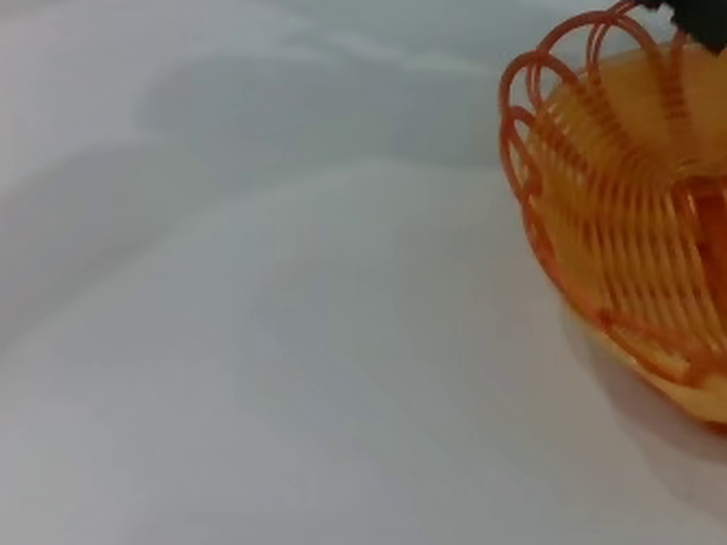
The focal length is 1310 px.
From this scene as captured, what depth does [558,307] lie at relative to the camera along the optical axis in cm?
36.0

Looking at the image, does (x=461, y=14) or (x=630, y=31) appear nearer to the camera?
(x=630, y=31)

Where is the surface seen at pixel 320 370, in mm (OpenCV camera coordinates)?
(-12, 26, 352)

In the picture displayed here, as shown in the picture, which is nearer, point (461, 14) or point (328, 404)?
point (328, 404)

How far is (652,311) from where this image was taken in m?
0.340

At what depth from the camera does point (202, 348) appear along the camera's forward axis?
366mm

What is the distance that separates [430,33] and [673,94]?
12.7cm

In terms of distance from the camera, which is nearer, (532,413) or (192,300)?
(532,413)

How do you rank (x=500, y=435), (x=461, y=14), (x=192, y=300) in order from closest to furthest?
1. (x=500, y=435)
2. (x=192, y=300)
3. (x=461, y=14)

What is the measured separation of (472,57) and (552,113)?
99 millimetres

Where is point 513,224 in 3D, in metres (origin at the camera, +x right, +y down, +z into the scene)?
(0.045, -0.014, 0.392)

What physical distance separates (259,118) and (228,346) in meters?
0.123

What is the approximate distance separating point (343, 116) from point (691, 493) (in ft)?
0.670

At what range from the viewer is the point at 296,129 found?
45.4 centimetres

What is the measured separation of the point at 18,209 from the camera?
43.4 centimetres

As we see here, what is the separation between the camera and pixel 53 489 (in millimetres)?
331

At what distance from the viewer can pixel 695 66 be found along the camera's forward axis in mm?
396

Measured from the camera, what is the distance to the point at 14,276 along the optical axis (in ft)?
1.330

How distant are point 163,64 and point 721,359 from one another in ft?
0.962

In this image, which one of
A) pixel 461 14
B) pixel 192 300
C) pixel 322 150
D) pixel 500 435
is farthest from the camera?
pixel 461 14

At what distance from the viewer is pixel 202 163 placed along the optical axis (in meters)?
0.444

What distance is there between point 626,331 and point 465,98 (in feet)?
0.601

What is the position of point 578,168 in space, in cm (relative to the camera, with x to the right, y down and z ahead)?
(6.3, -3.0, 38.1)
